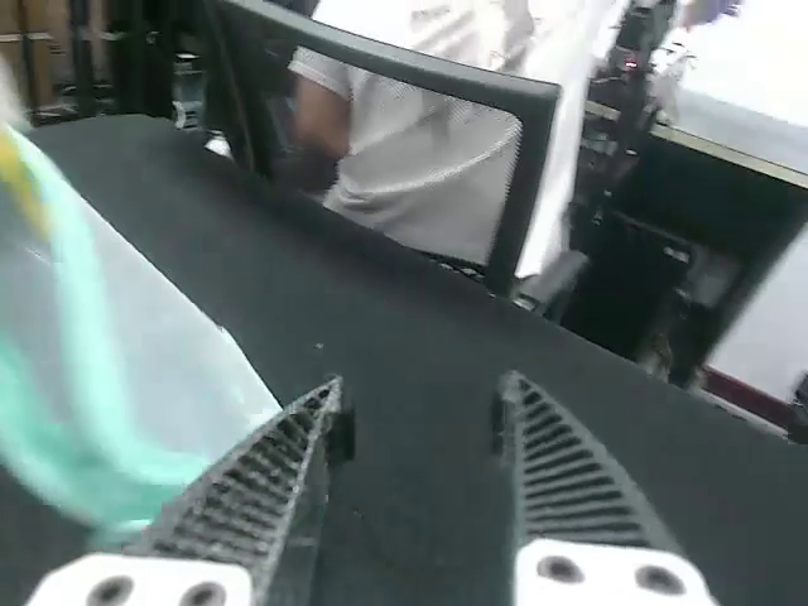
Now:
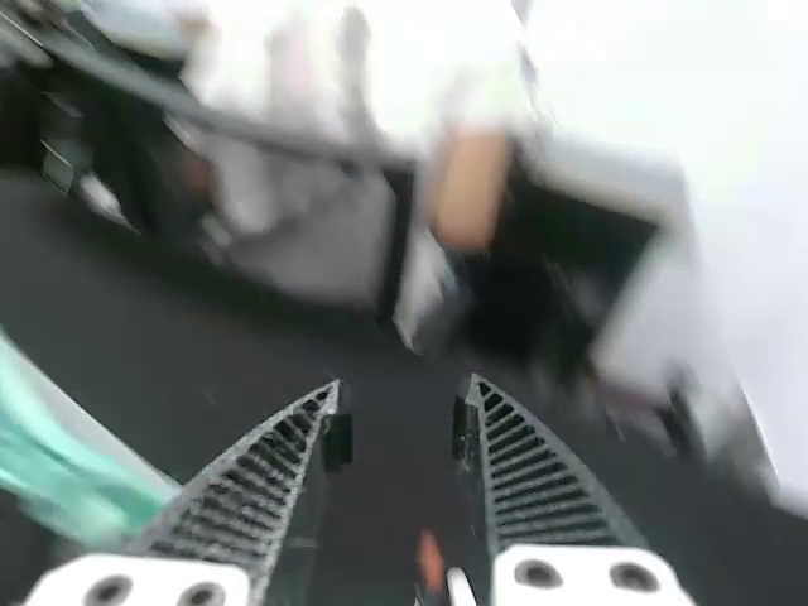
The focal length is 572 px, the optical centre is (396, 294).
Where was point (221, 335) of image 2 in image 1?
[325, 282]
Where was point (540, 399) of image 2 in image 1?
[662, 387]
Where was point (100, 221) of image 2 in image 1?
[220, 161]
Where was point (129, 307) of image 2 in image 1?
[238, 246]
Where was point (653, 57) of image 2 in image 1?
out of view
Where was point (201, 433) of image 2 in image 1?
[301, 378]
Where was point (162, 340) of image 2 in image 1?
[267, 281]
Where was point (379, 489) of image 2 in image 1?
[479, 459]
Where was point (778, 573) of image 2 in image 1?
out of view
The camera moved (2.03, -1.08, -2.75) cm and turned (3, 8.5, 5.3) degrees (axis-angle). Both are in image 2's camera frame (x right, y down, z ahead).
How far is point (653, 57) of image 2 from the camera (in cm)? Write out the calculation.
Same point in image 1: out of view, so can't triangulate
Estimated depth ≈ 79.2 cm
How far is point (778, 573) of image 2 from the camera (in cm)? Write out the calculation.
Same point in image 1: out of view, so can't triangulate
Estimated depth ≈ 40.0 cm
